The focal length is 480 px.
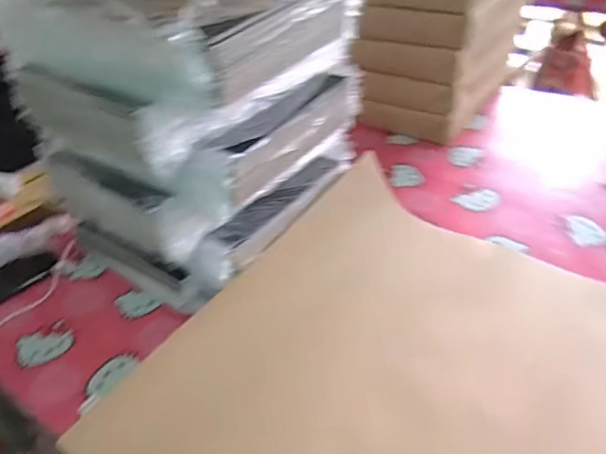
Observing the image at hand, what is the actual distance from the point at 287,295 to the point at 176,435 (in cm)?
26.8

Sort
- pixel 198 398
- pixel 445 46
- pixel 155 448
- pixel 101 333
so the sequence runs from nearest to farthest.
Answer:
1. pixel 155 448
2. pixel 198 398
3. pixel 101 333
4. pixel 445 46

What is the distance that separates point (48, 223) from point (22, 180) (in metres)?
0.100

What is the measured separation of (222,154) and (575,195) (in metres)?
0.653

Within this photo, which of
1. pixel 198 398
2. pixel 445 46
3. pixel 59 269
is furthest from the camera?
pixel 445 46

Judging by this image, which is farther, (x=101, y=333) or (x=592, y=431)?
(x=101, y=333)

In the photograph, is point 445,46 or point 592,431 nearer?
point 592,431

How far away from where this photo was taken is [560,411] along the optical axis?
22.28 inches

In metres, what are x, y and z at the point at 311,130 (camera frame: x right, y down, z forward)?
(0.011, -0.132, 0.685)

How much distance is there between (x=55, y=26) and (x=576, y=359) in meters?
0.725

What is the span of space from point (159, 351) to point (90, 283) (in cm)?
24.6

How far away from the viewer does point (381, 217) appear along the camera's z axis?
80.3cm

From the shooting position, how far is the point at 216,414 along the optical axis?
1.929 ft

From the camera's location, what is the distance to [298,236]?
754mm

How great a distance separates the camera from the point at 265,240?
2.223 ft

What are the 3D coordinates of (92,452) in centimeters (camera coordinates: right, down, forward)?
(-22.9, 24.4, 48.6)

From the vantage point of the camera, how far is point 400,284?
77.2 centimetres

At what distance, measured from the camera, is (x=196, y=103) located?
0.538 m

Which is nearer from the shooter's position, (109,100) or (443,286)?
(109,100)

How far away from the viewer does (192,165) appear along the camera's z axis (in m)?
0.576

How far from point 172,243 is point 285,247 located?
197 millimetres

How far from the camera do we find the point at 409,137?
101.9 centimetres

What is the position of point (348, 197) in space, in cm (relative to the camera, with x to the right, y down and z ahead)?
(7.3, -4.5, 78.9)
